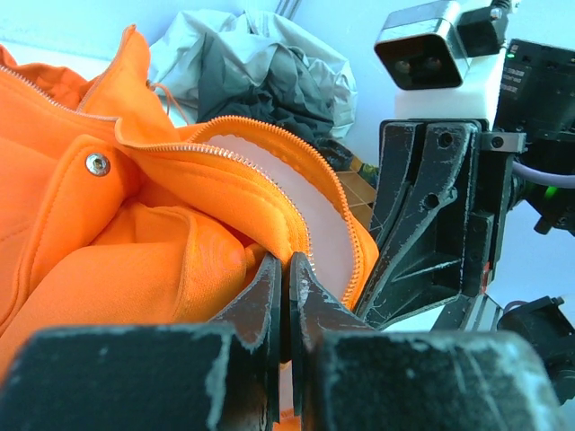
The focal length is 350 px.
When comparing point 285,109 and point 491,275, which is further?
point 285,109

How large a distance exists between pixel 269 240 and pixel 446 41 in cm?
13.0

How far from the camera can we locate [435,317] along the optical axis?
54.1cm

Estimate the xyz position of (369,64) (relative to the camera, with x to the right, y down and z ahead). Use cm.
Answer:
(16.4, -32.3, 74.7)

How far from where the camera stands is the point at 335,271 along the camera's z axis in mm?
159

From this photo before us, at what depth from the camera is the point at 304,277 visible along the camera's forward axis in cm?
11.1

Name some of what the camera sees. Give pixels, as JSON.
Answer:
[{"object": "zipper teeth", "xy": [259, 170]}]

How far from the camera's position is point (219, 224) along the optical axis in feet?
0.488

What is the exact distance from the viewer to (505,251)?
2.155 ft

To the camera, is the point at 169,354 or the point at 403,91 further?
the point at 403,91

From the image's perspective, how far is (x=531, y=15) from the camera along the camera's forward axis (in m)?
0.538

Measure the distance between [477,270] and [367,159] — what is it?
0.615 metres

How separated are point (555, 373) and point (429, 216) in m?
0.154

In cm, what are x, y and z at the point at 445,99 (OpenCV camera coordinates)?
(8.4, -6.4, 19.3)

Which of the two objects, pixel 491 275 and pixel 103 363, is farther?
pixel 491 275

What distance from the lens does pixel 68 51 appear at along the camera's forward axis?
22.66 inches

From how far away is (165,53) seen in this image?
0.590m

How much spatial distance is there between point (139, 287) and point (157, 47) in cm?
59.2
